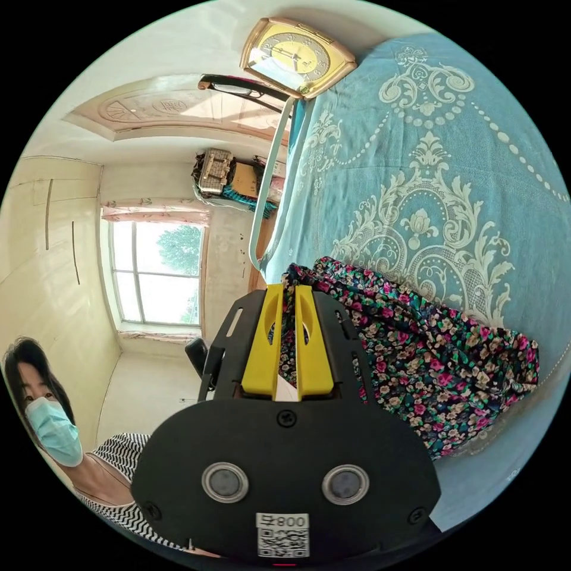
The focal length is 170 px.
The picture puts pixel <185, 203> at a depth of 1.95 meters.
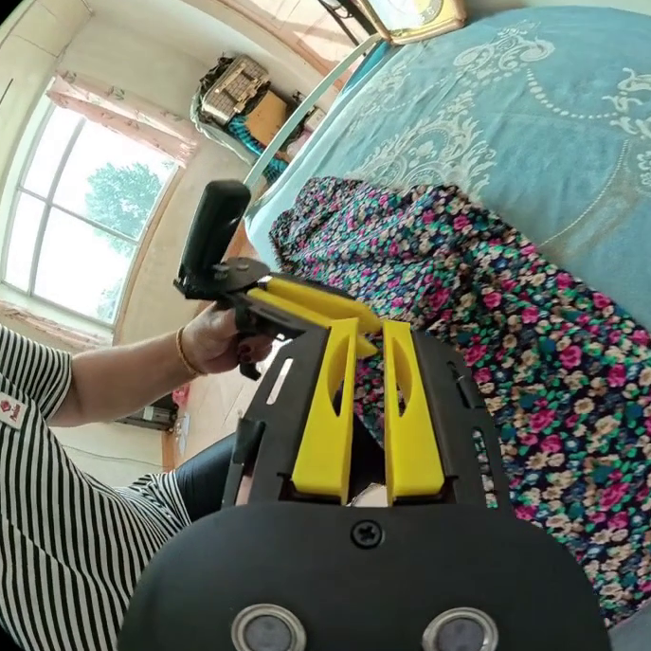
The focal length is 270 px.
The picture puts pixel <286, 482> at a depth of 0.06 meters.
